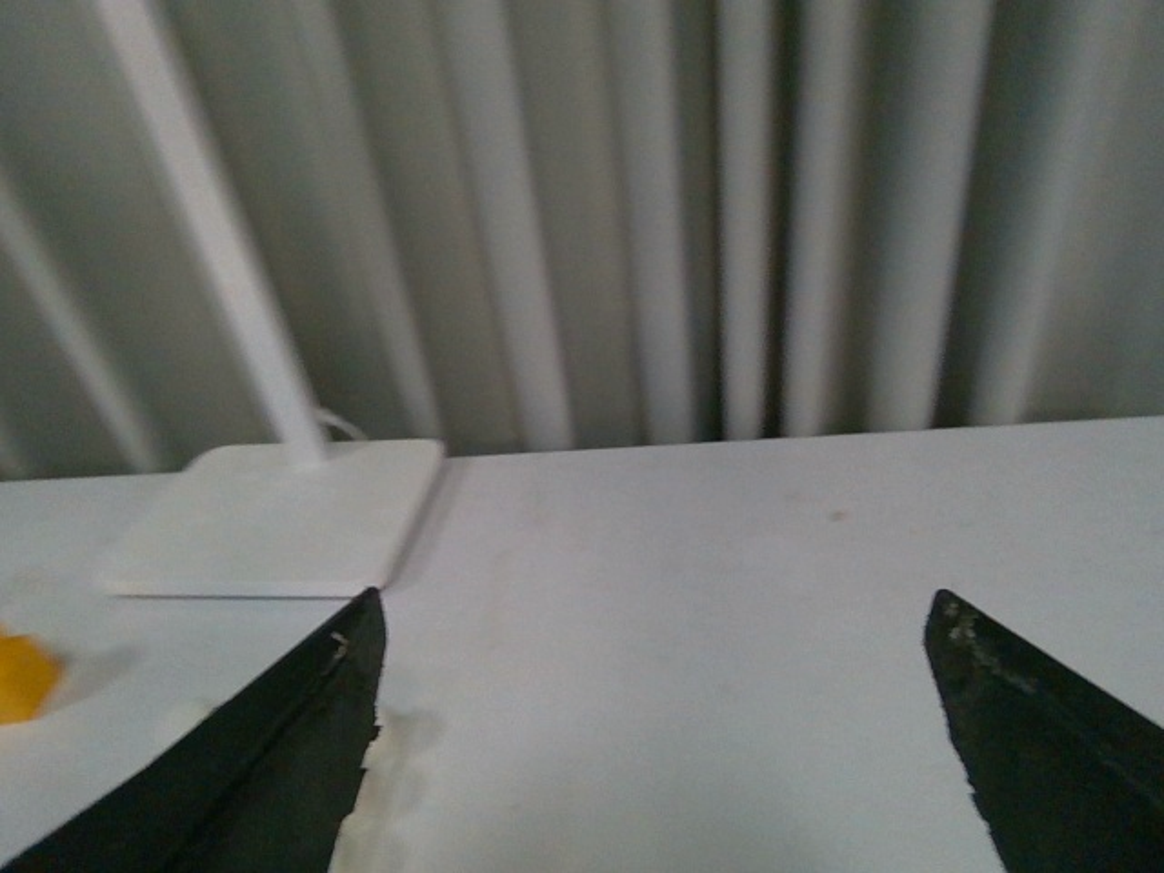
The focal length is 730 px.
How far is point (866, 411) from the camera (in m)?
0.57
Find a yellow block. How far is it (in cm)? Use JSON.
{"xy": [30, 673], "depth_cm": 39.9}
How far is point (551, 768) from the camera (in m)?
0.35
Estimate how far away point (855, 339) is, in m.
0.55
